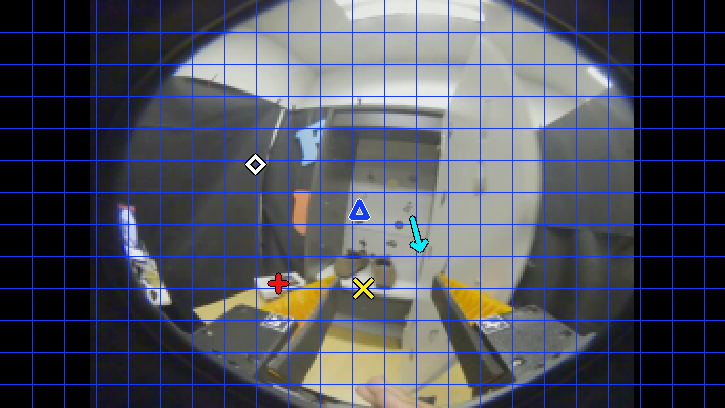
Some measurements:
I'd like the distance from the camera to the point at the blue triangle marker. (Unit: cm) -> about 77.1 centimeters
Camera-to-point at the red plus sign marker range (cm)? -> about 78.3 centimeters
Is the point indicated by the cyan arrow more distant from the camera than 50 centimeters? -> yes
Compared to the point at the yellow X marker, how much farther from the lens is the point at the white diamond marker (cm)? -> about 57.8 centimeters
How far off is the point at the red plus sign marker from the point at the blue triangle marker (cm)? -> about 61.3 centimeters
